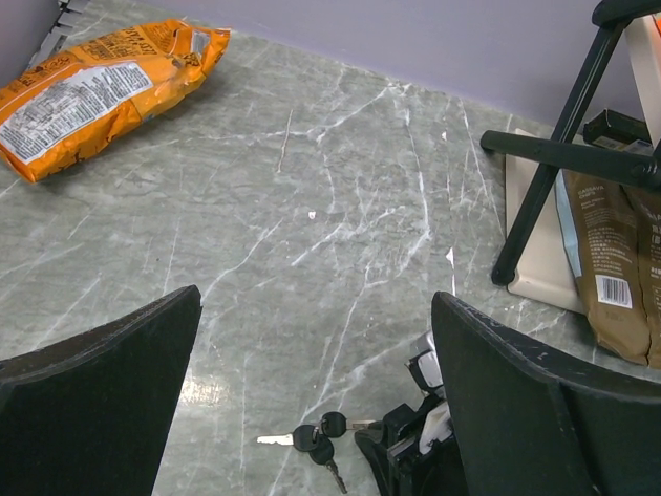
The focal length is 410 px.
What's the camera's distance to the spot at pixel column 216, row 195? About 452 millimeters
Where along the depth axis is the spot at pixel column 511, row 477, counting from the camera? About 83 millimeters
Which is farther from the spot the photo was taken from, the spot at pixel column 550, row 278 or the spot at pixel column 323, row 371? The spot at pixel column 550, row 278
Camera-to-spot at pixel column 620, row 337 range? About 459 millimeters
